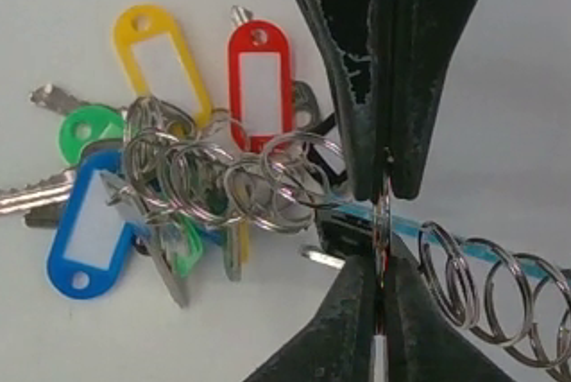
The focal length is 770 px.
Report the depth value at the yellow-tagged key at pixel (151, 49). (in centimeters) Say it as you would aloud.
twenty-seven centimetres
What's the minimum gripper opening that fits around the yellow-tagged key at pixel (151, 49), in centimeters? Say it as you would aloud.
two centimetres
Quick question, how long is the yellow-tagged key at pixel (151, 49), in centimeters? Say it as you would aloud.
four centimetres
